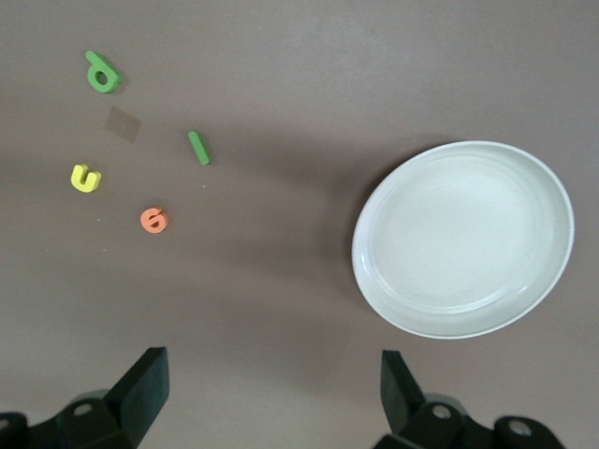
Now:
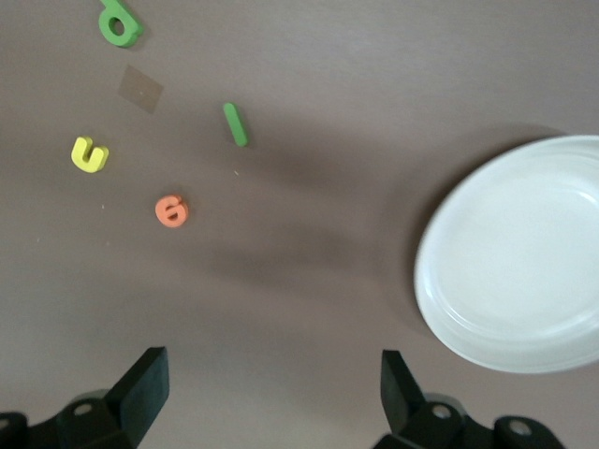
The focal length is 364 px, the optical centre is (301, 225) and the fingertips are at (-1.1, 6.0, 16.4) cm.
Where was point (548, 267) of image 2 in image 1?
[466, 249]
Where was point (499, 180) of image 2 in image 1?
[413, 178]
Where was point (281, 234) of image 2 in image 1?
[244, 233]
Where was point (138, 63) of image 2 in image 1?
[120, 104]
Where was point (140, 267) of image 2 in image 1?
[132, 268]
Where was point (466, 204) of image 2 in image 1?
[389, 199]
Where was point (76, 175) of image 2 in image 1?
[75, 195]
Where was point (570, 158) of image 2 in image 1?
[469, 159]
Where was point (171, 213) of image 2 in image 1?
[153, 222]
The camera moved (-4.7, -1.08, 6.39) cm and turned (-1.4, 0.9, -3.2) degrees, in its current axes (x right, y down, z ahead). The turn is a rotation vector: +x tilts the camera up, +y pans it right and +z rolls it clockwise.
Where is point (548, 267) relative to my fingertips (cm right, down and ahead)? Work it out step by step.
Same point in image 1: (466, 249)
Lens distortion: small
With the camera's turn undone = (466, 249) rotated by (1.4, -0.9, 3.2) degrees = (458, 249)
Parallax in x = 458 - 548 = -90 px
Pixels from centre = 458 - 301 = 157 px
Depth = (focal length * move right - pixels from centre * move ahead) / parallax = (364 * (-4.7) - 157 * 6.39) / (-90) = (-1710.8 - 1003.23) / (-90) = -2714.03 / (-90) = 30.2 cm
Right of the camera: about 20.8 cm
Down from the camera: about 3.5 cm
From the fingertips = (right, down, depth) - fingertips = (20.8, 3.5, 30.2) - (-1.1, 6.0, 16.4) = (21.9, -2.5, 13.8) cm
Would closing now pinch that exact spot? no
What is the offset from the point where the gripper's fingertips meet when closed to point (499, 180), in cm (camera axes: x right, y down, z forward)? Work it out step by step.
Same point in image 1: (413, 178)
Lens distortion: small
With the camera's turn undone = (413, 178) rotated by (1.4, -0.9, 3.2) degrees = (410, 175)
Parallax in x = 410 - 499 = -89 px
Pixels from centre = 410 - 301 = 109 px
Depth = (focal length * move right - pixels from centre * move ahead) / parallax = (364 * (-4.7) - 109 * 6.39) / (-89) = (-1710.8 - 696.51) / (-89) = -2407.31 / (-89) = 27.0 cm
Right of the camera: about 14.8 cm
Down from the camera: about -3.5 cm
From the fingertips = (right, down, depth) - fingertips = (14.8, -3.5, 27.0) - (-1.1, 6.0, 16.4) = (15.9, -9.5, 10.6) cm
Would closing now pinch that exact spot? no
